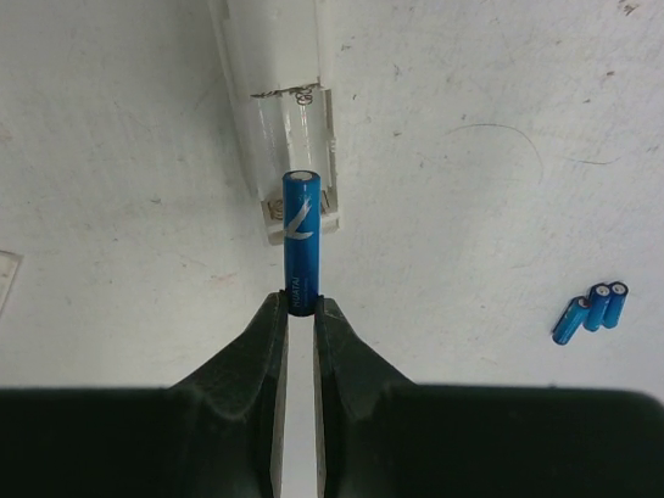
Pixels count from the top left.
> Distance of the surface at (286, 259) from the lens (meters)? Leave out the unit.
0.135
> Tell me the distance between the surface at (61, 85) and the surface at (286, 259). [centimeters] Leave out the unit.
8.0
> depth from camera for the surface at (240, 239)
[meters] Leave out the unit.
0.193
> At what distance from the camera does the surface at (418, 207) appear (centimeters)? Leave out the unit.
20.4
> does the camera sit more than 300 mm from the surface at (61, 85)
no
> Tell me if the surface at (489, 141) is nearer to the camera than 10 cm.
no
